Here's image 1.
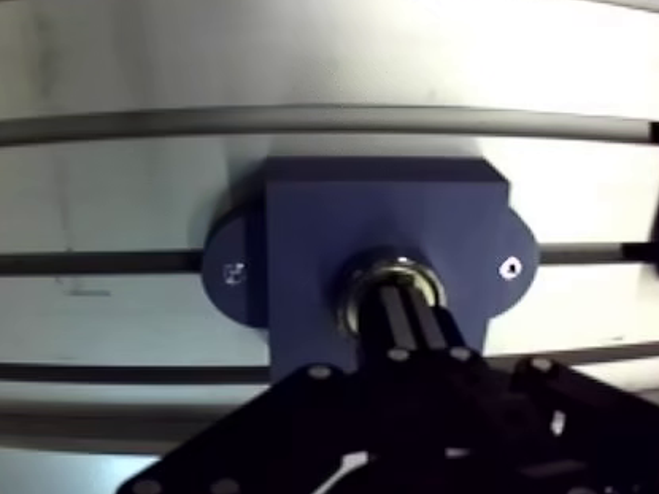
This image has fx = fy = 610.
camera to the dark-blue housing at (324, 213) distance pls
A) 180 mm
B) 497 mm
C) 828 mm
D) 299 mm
A

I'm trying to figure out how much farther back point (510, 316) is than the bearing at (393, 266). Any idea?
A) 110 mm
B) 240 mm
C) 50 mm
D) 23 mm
C

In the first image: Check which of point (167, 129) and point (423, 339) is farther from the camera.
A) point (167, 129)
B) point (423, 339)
A

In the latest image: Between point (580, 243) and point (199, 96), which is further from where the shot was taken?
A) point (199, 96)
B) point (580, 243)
B

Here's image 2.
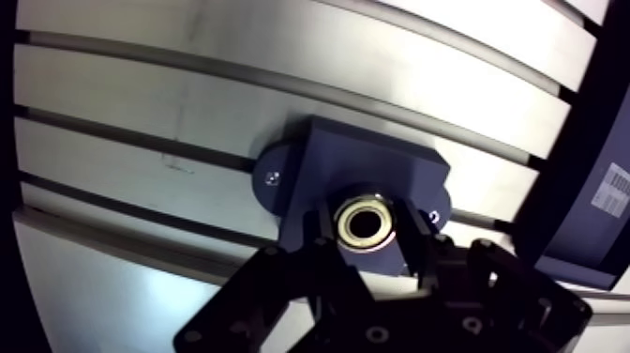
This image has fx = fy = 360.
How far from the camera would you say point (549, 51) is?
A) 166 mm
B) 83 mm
A

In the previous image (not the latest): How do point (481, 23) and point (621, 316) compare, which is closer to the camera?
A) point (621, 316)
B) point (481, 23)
B

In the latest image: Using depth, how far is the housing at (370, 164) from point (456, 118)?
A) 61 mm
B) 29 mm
A

